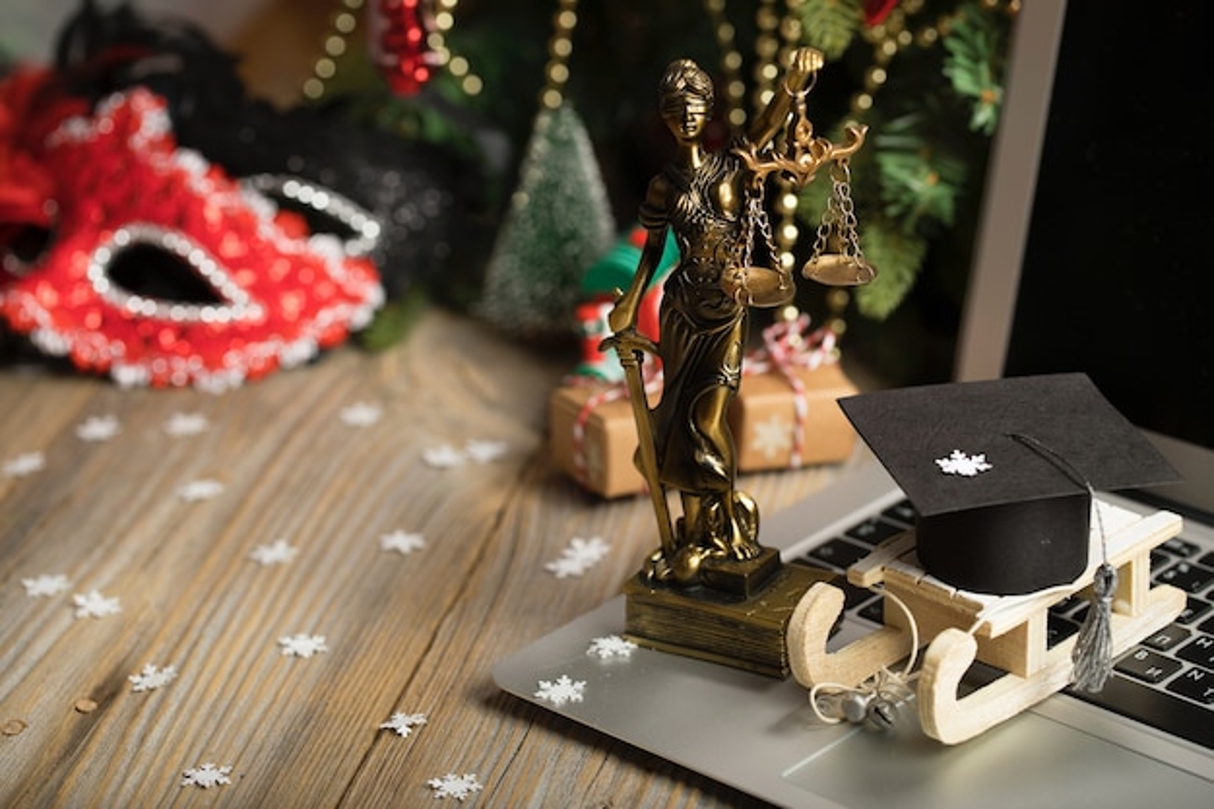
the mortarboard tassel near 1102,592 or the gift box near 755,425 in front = mortarboard tassel
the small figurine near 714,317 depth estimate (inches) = 29.6
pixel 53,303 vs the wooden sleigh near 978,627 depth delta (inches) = 11.3
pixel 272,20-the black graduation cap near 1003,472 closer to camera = black graduation cap near 1003,472
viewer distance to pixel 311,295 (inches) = 40.6
